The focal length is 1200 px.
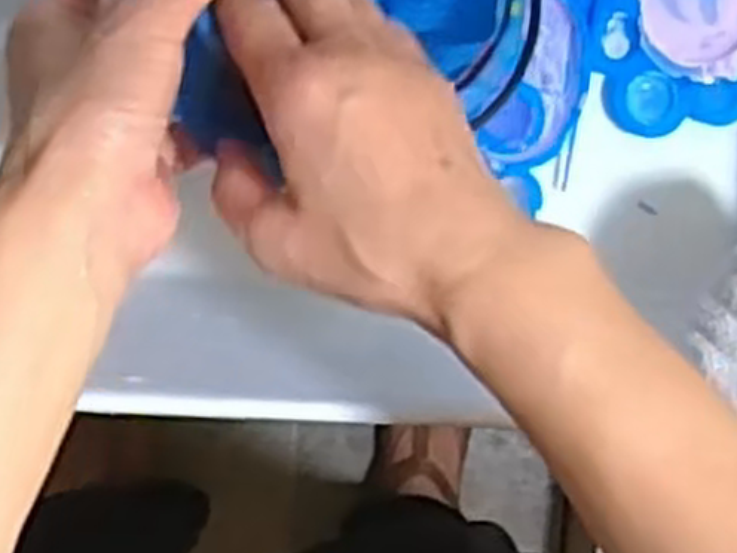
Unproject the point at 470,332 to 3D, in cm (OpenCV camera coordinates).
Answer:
(3.2, 1.7, 36.8)

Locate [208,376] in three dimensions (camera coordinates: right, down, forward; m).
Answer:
(-0.062, 0.039, 0.497)

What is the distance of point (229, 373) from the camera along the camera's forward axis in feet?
1.641

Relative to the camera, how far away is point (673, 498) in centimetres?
34.3

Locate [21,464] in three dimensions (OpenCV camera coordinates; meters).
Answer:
(-0.094, 0.051, 0.351)

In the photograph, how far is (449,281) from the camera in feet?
1.224

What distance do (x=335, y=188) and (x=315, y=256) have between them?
2.3 cm

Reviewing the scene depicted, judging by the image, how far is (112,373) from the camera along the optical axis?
497 millimetres

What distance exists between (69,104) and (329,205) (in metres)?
0.083

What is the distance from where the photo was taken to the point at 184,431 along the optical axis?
1247mm

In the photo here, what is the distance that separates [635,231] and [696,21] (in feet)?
0.358

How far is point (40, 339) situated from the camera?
35.3cm

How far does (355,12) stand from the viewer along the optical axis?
1.376 ft

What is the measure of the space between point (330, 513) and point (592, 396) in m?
0.905

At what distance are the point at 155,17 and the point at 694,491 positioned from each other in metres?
0.222

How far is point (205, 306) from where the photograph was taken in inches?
21.26

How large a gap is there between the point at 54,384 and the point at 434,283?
114 millimetres

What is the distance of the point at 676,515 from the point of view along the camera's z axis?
1.124 ft
